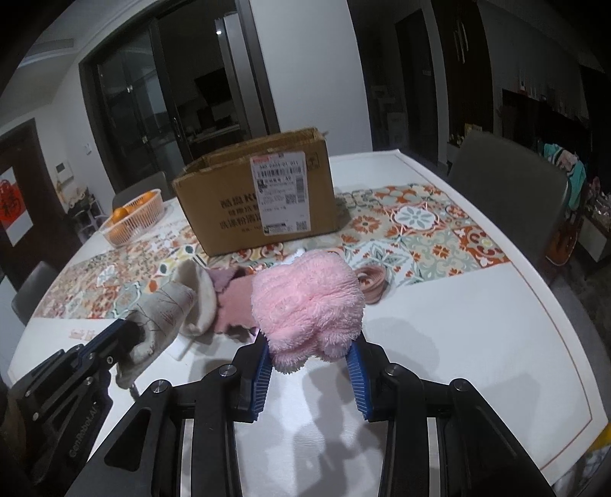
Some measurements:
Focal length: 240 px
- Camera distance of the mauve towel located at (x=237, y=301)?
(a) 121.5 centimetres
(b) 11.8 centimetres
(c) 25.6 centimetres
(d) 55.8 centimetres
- c
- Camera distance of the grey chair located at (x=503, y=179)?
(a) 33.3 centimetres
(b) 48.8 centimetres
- a
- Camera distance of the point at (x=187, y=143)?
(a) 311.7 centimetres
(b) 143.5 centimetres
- b
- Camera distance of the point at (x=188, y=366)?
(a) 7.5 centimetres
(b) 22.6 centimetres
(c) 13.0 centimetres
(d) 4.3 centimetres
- b
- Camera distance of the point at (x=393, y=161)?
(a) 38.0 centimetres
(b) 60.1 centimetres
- b
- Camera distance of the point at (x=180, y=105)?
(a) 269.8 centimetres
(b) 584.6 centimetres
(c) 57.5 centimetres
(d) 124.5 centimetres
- a
